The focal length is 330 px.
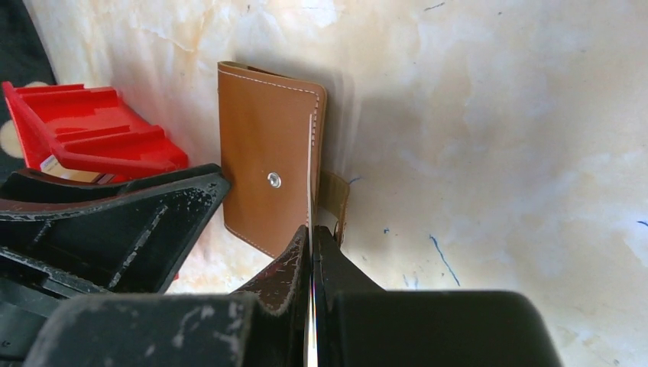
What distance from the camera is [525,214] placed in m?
0.116

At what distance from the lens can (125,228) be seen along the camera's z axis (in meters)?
0.170

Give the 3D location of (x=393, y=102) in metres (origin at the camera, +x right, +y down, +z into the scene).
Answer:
(0.028, -0.034, 0.136)

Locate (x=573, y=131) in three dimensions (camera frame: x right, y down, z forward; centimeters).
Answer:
(7.6, -1.7, 10.0)

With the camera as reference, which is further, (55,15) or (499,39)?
(55,15)

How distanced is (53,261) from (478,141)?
0.635 feet

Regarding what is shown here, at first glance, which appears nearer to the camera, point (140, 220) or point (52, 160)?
point (140, 220)

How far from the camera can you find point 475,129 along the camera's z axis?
0.388ft

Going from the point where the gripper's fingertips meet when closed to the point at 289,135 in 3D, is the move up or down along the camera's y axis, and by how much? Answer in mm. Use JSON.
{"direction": "up", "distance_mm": 44}

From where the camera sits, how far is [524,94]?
4.15 inches

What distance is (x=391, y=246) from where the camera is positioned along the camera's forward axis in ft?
0.519

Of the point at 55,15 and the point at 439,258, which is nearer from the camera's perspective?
the point at 439,258

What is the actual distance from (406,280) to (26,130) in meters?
0.326

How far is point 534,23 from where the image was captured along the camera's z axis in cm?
9.9

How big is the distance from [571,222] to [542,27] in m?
0.062

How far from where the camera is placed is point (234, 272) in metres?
0.271

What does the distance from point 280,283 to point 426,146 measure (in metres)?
0.082

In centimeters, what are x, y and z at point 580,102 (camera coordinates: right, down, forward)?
(7.6, -2.5, 9.7)

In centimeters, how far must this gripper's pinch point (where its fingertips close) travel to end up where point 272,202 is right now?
3.7

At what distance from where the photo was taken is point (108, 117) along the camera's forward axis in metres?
0.282

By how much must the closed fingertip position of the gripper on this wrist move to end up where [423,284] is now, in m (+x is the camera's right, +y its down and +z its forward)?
(0.050, 0.025, 0.003)

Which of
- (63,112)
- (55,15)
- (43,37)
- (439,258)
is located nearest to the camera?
(439,258)

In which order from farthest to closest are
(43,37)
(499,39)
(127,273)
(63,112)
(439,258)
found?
(43,37) → (63,112) → (127,273) → (439,258) → (499,39)

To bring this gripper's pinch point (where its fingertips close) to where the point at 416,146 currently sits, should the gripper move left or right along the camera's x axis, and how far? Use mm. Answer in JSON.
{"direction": "right", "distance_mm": 42}

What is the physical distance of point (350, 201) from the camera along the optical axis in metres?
0.167

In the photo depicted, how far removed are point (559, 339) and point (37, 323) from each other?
23.5cm

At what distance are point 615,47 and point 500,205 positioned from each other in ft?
0.185
